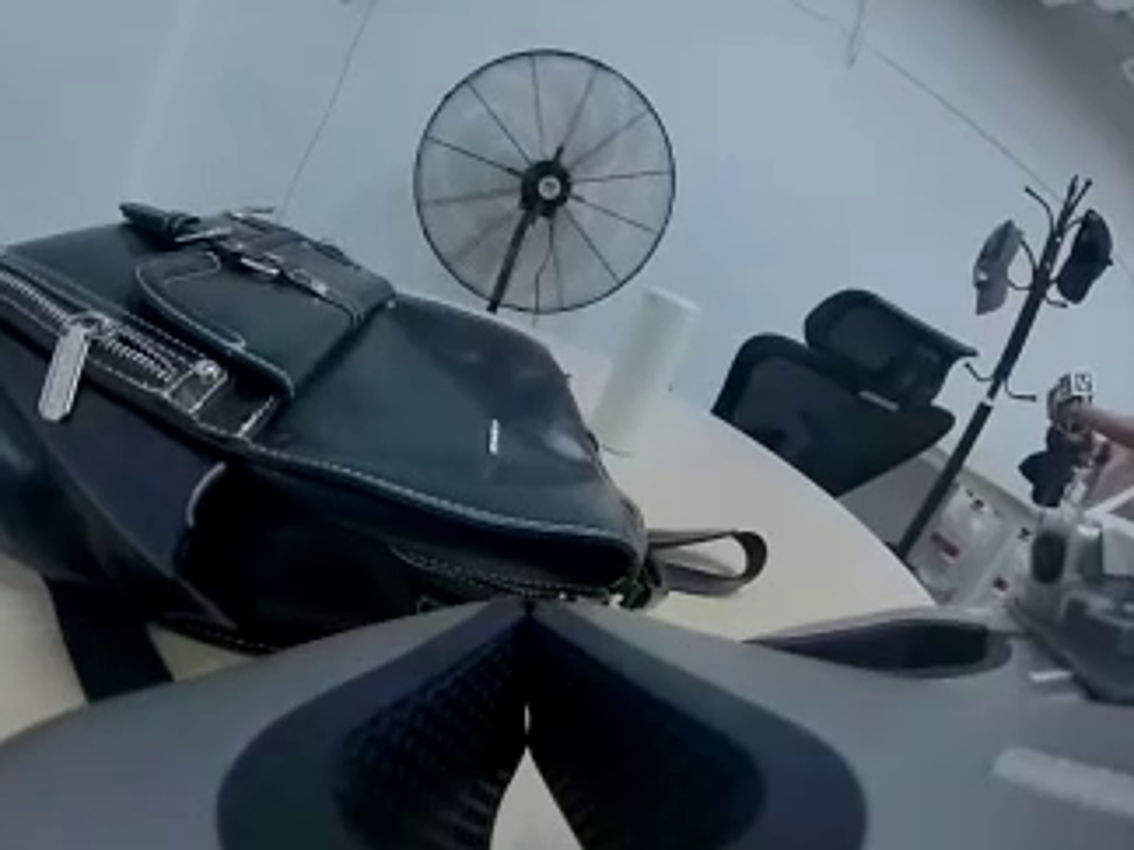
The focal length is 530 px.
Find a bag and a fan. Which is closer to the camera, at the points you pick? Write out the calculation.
Bag: at (236, 442), depth ≈ 14.9 cm
Fan: at (547, 162), depth ≈ 148.3 cm
Compare the depths: 14.9 < 148.3
Answer: bag
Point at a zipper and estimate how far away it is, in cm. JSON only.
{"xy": [166, 365], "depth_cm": 14.9}
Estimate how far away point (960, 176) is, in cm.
188.7
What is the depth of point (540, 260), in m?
1.59
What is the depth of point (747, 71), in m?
1.70
